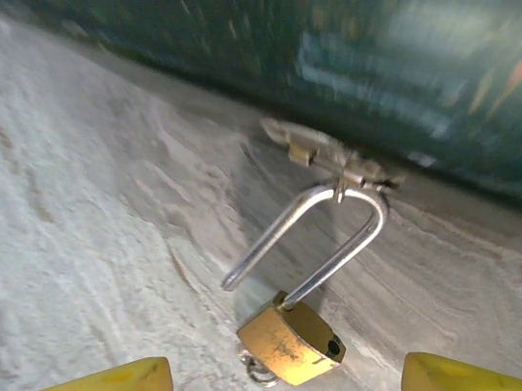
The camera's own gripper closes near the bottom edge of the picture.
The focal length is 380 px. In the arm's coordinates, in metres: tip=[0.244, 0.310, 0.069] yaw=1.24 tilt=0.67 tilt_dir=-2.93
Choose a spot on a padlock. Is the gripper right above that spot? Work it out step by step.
Padlock: pixel (289, 342)
Where the gripper would land: (322, 350)
Gap right in the picture ≈ -0.010 m
Gap up in the picture ≈ 0.003 m
Picture right, in the arm's axes = (cos(yaw), sin(yaw)) = (cos(1.24), sin(1.24)) = (0.325, 0.946)
Picture up, in the arm's axes = (-sin(yaw), cos(yaw)) = (-0.946, 0.325)
Move = gap right · picture right + gap up · picture up = -0.010 · (0.325, 0.946) + 0.003 · (-0.946, 0.325) = (-0.006, -0.008) m
Goal = tip + move = (0.244, 0.310) + (-0.006, -0.008) = (0.238, 0.302) m
Distance to move = √((-0.006)² + (-0.008)²) = 0.010 m
Lined up (within 0.02 m)? 0.010 < 0.02, so yes
